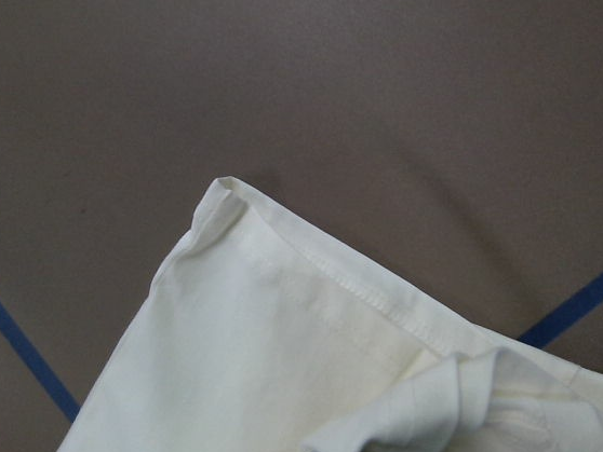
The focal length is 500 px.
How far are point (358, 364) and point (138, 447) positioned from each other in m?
0.120

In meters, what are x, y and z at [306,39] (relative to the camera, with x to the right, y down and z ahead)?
(0.002, -0.090, 0.240)

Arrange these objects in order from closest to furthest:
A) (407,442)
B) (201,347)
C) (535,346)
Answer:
(407,442) < (535,346) < (201,347)

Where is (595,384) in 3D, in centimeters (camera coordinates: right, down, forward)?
(12.4, 6.7, 21.3)

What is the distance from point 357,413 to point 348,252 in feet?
0.280

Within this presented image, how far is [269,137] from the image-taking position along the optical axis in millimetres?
244

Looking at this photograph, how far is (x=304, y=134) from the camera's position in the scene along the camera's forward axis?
241 mm

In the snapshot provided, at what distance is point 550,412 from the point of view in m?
0.179

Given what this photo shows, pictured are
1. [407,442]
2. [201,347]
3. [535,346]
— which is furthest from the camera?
[201,347]

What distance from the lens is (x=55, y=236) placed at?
26.4 cm

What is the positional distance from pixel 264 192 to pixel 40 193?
4.85 inches

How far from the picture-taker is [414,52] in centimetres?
23.1

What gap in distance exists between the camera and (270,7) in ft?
0.794

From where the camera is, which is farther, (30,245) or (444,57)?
(30,245)

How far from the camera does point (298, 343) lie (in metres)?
0.239

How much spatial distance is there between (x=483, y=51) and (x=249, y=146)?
0.386 feet

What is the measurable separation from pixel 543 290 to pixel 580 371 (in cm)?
3.6

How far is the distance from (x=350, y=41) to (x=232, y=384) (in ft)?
0.575

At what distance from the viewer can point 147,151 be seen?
25.5cm

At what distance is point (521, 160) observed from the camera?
225 millimetres

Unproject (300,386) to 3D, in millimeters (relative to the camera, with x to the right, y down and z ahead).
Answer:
(0, 77, 239)

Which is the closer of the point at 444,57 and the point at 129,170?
the point at 444,57

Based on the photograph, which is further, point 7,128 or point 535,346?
point 7,128
